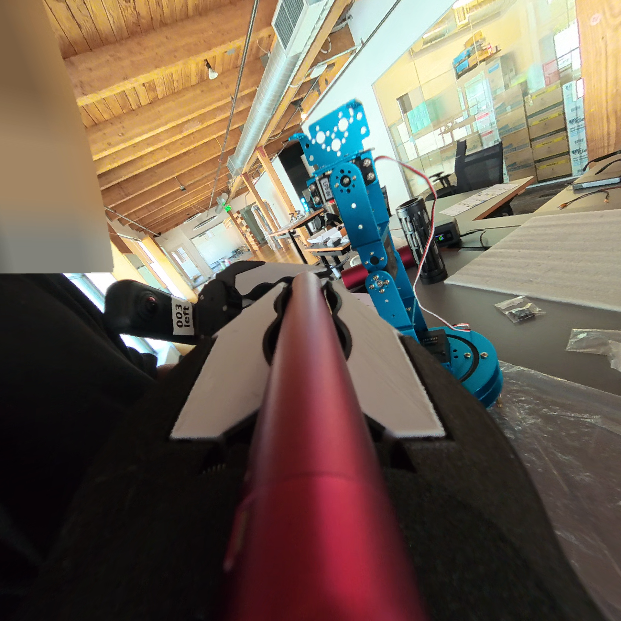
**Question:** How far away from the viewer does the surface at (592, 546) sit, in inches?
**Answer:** About 7.1 inches.

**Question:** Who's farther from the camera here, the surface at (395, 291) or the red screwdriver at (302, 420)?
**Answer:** The surface at (395, 291).

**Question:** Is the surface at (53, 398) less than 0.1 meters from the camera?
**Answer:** No.

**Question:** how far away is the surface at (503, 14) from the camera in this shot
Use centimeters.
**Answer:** About 292.9 centimeters.

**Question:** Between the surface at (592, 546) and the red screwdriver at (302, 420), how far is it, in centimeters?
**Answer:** About 27.2 centimeters.

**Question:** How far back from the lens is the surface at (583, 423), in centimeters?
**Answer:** About 23.9 centimeters.

